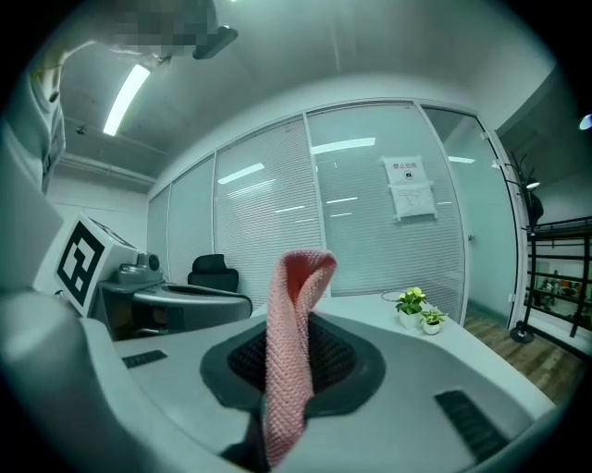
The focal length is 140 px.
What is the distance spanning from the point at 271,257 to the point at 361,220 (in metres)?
0.71

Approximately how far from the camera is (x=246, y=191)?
3.793 feet

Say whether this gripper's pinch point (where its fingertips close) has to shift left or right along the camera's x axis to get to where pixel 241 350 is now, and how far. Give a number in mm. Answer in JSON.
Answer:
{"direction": "left", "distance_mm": 19}

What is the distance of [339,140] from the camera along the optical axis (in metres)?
0.93

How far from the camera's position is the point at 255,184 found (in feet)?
3.71

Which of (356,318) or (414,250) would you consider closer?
(356,318)

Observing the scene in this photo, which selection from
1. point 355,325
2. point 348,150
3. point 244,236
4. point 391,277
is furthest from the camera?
point 244,236

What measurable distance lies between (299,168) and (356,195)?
48.6 cm

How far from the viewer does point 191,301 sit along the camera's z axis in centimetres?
9.9

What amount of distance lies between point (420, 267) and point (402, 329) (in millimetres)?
583

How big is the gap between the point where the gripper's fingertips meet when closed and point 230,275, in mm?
1139

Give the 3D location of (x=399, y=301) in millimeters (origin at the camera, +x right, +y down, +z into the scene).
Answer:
(415, 244, 460)

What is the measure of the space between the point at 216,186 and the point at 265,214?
697mm

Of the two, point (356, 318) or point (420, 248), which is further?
point (420, 248)

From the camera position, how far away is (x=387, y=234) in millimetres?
833

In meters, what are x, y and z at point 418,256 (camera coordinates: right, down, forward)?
(0.826, 0.103, 0.759)

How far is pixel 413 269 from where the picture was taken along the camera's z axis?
76.6 centimetres

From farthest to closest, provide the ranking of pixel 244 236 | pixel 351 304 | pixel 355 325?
pixel 244 236
pixel 351 304
pixel 355 325

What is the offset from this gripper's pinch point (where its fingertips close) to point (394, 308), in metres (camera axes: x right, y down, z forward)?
(0.503, 0.285, 0.470)

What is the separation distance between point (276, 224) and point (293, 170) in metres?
0.45

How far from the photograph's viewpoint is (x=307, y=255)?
101 mm

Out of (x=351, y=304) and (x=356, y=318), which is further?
(x=351, y=304)

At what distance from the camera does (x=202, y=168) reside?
136.9 centimetres

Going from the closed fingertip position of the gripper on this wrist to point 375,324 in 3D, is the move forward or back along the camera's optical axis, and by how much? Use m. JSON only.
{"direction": "forward", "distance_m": 0.378}

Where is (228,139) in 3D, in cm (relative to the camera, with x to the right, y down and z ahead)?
(-74.5, -113.5, 125.6)

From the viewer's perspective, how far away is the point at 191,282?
1.04 m

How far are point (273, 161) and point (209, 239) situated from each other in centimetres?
97.0
